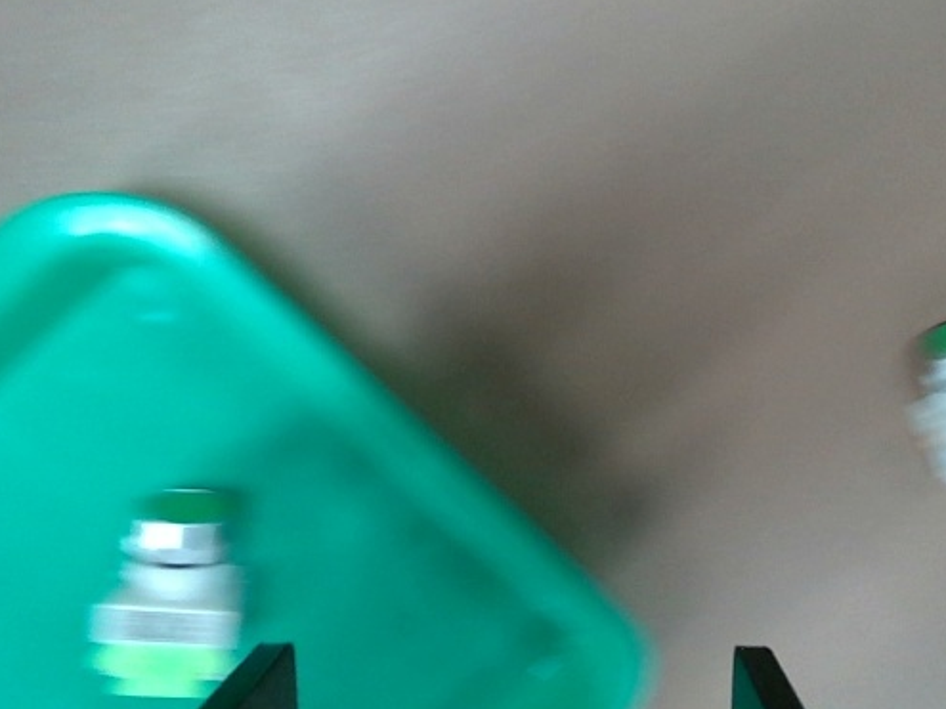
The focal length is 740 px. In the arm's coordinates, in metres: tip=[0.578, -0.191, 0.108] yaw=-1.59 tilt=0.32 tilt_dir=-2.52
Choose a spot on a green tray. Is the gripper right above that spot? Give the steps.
Green tray: at (127, 364)
Spot straight below the gripper: (479, 479)
Gap right in the picture ≈ -0.111 m
Gap up in the picture ≈ 0.041 m
Picture right, in the arm's axes = (cos(yaw), sin(yaw)) = (cos(-1.59), sin(-1.59)) = (-0.019, -1.000)
Picture up, in the arm's axes = (-sin(yaw), cos(yaw)) = (1.000, -0.019)
Move = gap right × picture right + gap up × picture up = -0.111 × (-0.019, -1.000) + 0.041 × (1.000, -0.019) = (0.043, 0.110) m
Goal = tip + move = (0.578, -0.191) + (0.043, 0.110) = (0.621, -0.081) m
Length of the move = √(0.043² + 0.110²) = 0.118 m
Lined up (within 0.02 m)? 0.118 ≥ 0.02, so no
